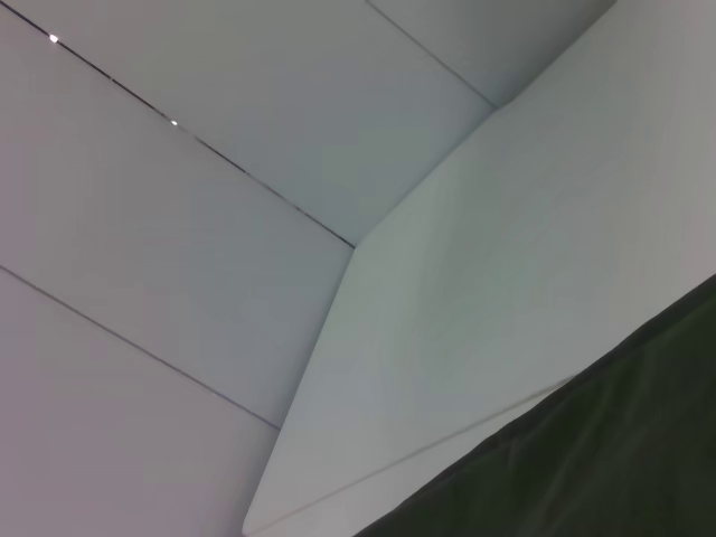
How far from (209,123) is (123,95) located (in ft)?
0.47

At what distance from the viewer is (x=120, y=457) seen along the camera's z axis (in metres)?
0.93

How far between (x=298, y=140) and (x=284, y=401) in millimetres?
434

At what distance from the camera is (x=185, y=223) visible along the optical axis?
1122 mm

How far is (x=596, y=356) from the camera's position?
18.48 inches

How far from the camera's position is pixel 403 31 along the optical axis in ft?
3.19

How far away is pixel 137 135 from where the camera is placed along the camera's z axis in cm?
112.7

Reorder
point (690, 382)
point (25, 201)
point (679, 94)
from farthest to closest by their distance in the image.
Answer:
point (25, 201) → point (679, 94) → point (690, 382)

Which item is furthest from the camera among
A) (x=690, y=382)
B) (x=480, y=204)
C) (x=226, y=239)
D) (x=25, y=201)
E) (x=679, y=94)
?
(x=226, y=239)

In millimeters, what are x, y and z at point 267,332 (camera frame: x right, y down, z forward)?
(-161, 103, 1129)

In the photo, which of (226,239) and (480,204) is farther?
(226,239)

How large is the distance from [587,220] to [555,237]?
41 millimetres

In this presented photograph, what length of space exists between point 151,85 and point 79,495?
0.64 meters

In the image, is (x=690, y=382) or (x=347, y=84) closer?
(x=690, y=382)

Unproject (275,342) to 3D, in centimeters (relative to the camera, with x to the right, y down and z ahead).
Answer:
(-14.8, 12.0, 112.9)

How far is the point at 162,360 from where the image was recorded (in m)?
1.02

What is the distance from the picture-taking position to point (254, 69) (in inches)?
41.83

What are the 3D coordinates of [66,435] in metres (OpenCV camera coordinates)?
(-0.393, 0.217, 0.903)

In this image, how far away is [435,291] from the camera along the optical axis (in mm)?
811

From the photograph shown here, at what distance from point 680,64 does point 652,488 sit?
41.7 centimetres

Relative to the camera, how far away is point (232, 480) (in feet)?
3.24

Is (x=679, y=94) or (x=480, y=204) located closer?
(x=679, y=94)

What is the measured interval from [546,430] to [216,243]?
78.4 cm
